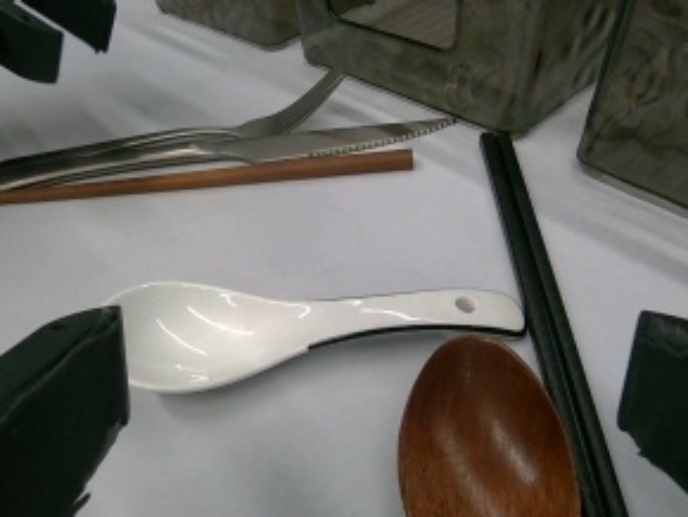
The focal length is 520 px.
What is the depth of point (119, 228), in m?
0.23
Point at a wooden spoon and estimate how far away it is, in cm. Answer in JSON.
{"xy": [485, 470], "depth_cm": 12.7}
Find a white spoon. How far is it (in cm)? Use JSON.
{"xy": [209, 335], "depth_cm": 16.2}
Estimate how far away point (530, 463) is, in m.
0.13
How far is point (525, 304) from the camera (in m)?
0.17
